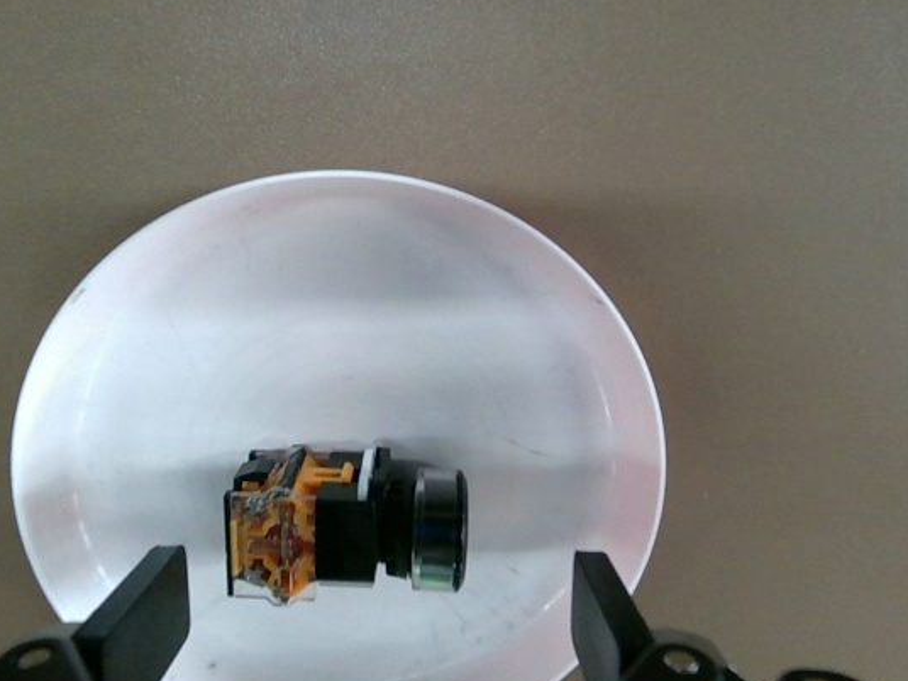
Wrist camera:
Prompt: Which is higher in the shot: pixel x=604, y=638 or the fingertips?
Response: the fingertips

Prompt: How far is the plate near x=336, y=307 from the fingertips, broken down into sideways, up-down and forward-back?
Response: 16 mm left, 62 mm up and 34 mm forward

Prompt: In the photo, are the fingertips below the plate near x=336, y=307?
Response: yes

